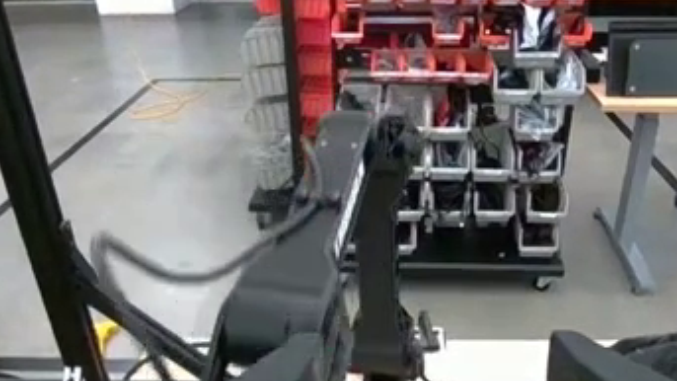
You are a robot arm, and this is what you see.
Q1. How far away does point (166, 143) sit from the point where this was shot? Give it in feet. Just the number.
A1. 13.7

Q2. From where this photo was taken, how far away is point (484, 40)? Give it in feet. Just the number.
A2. 8.0

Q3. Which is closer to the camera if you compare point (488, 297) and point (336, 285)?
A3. point (336, 285)

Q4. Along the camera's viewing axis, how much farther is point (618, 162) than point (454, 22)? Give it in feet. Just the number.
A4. 4.6

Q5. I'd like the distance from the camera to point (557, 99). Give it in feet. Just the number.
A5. 7.9

